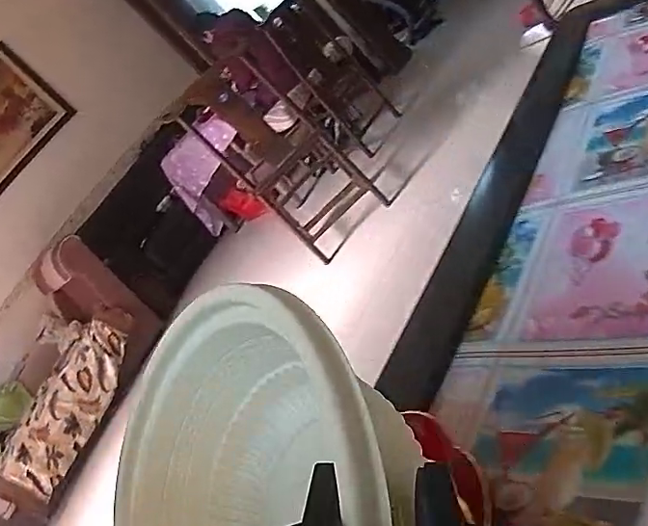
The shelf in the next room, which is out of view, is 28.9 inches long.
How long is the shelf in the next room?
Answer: The shelf in the next room is 28.9 inches long.
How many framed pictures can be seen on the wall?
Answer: There is one framed picture on the wall.
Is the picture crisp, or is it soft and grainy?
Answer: Soft and a bit grainy
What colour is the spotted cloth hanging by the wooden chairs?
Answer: Light purple or pinkish lilac
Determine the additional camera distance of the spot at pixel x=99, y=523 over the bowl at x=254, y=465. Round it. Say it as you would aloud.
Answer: two hundred forty-two centimetres
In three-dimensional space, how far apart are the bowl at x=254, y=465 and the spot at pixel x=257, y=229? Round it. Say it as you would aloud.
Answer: three hundred seventy-four centimetres
